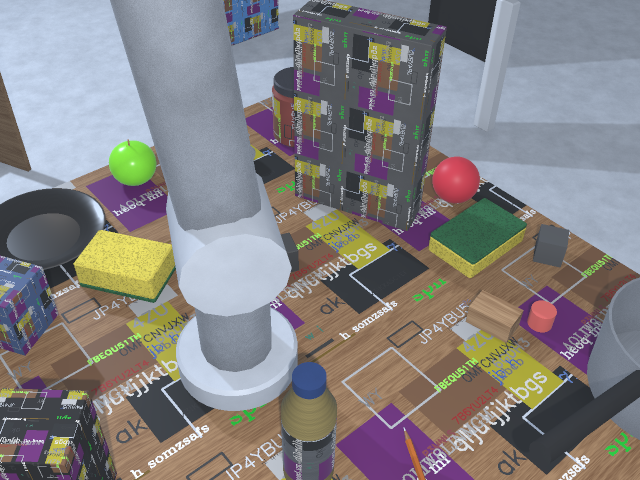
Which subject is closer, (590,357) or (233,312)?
(233,312)

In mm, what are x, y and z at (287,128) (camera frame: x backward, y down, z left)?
(-1100, -172, 50)

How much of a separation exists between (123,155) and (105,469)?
1.577 feet

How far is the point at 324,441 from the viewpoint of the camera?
648mm

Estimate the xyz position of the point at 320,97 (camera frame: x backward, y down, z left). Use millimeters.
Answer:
(-909, -181, -1)

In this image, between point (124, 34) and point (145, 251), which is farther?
point (145, 251)

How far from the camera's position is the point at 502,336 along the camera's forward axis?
2.760 ft

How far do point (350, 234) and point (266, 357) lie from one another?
26.3cm

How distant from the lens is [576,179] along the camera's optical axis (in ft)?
6.910

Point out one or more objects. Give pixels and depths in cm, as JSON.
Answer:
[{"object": "bottle", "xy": [308, 425], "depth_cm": 62.7}, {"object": "block", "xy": [494, 316], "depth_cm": 83.7}]

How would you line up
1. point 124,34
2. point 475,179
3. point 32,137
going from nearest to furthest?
point 124,34, point 475,179, point 32,137

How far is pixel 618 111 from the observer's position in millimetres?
2384

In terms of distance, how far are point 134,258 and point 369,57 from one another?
37.4cm

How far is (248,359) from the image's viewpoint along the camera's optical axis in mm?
755

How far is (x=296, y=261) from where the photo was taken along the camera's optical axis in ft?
2.998

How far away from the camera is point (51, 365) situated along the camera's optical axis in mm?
810

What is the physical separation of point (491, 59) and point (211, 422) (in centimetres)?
168.0

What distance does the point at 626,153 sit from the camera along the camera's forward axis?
86.89 inches
